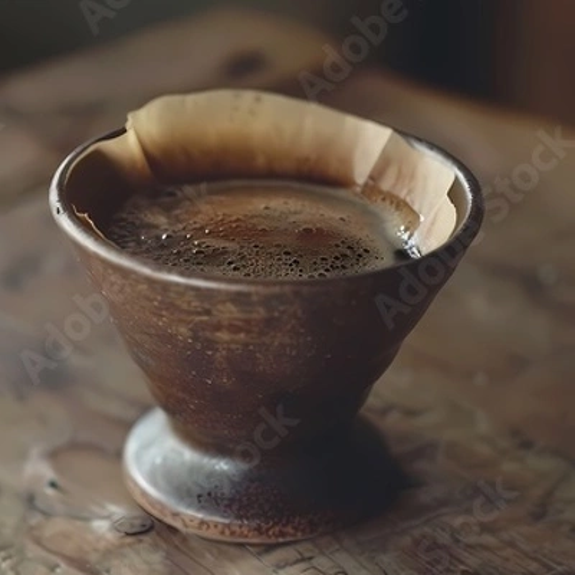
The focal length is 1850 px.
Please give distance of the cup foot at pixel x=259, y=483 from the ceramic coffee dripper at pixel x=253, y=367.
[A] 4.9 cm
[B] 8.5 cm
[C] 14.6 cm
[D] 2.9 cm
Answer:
[A]
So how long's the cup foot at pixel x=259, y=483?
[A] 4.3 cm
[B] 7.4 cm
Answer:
[B]
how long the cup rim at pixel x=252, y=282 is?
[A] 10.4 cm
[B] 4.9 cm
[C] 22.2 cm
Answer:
[A]
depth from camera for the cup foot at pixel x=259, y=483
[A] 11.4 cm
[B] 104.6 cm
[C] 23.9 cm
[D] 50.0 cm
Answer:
[D]
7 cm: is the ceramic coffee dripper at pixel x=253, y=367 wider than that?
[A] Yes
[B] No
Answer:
[A]
